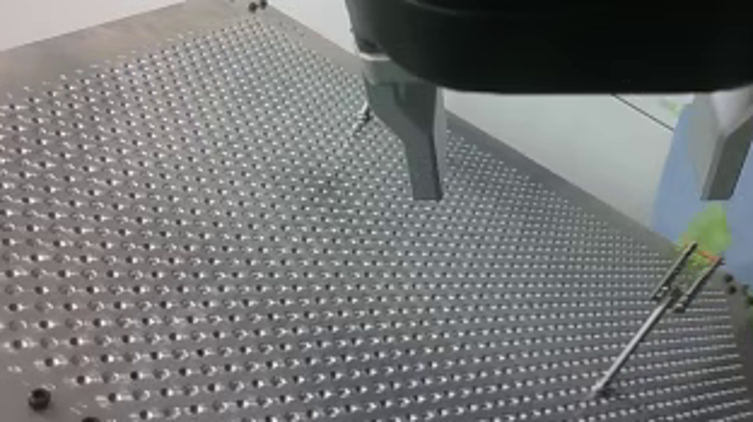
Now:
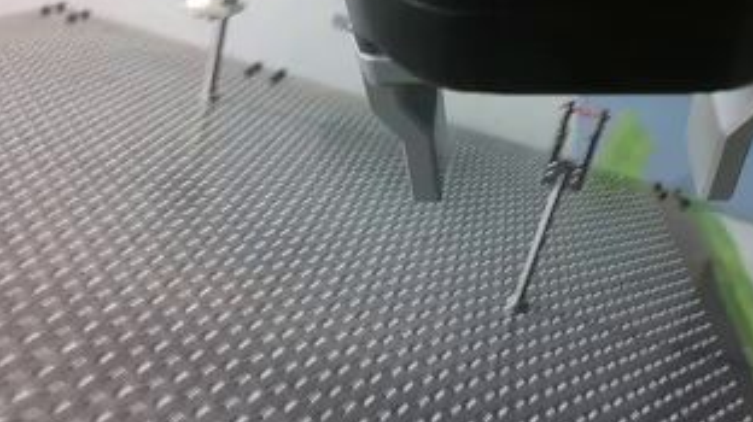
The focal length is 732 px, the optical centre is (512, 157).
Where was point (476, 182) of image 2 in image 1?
[574, 246]
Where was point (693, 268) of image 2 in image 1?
[750, 376]
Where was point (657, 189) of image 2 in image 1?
[728, 281]
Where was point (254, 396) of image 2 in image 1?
out of view
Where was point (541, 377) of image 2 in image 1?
out of view
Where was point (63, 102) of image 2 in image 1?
[254, 106]
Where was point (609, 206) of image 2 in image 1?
hidden
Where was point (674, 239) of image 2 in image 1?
[736, 341]
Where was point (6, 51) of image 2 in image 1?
[206, 40]
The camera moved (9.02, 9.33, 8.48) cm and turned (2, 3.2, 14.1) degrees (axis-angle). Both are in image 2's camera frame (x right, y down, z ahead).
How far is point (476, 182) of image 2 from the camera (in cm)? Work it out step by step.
Match in image 1: (574, 246)
Lens distortion: small
Corrected for the turn = (574, 246) rotated by (-2, -3.2, -14.1) degrees = (556, 259)
Disparity in x = 556 − 476 = 80 px
Pixels from centre = 556 − 512 = 44 px
Depth = (focal length × move right − pixels from centre × move ahead) / disparity = (732 × 9.02 − 44 × 8.48) / 80 = (6602.64 − 373.12) / 80 = 6229.52 / 80 = 77.9 cm
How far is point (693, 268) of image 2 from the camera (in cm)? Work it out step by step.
Match in image 1: (750, 376)
Lens distortion: small
Corrected for the turn = (750, 376) rotated by (-2, -3.2, -14.1) degrees = (756, 340)
Disparity in y = 340 − 268 = 72 px
Pixels from centre = 340 − 157 = 183 px
Depth = (focal length × move down − pixels from centre × move ahead) / disparity = (732 × 9.33 − 183 × 8.48) / 72 = (6829.56 − 1551.84) / 72 = 5277.72 / 72 = 73.3 cm
